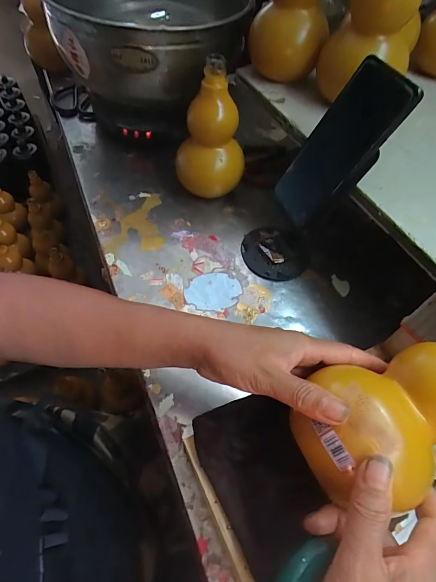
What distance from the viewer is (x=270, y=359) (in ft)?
0.824

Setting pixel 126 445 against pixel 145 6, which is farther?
pixel 145 6

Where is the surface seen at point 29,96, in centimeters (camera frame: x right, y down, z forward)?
(-89.4, -92.0, 160.2)

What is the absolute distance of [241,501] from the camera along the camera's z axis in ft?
0.875

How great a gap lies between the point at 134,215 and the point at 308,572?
1.432 ft

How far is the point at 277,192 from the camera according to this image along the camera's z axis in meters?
0.437

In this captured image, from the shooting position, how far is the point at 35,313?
0.283 metres

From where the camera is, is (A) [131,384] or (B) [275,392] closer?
(B) [275,392]

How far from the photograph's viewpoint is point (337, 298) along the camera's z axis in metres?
0.444

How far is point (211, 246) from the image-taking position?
0.472 metres

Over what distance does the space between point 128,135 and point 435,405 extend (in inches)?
21.20

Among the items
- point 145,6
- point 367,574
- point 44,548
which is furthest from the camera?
point 145,6

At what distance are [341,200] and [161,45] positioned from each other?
294 mm

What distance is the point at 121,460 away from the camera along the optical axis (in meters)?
0.388

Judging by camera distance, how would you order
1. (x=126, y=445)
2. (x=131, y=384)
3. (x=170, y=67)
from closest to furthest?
(x=126, y=445)
(x=170, y=67)
(x=131, y=384)

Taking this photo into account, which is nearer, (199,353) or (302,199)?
(199,353)

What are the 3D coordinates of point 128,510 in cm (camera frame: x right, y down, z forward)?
(-9.6, 23.3, 35.9)

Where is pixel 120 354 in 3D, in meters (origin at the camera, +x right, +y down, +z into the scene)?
(-0.084, 0.055, 0.292)

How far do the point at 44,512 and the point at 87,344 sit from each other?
0.421 ft

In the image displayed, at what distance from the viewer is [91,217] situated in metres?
0.489

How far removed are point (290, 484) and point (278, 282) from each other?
0.794ft

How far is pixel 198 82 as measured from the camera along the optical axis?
0.457 meters

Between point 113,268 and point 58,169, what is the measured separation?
1194 millimetres
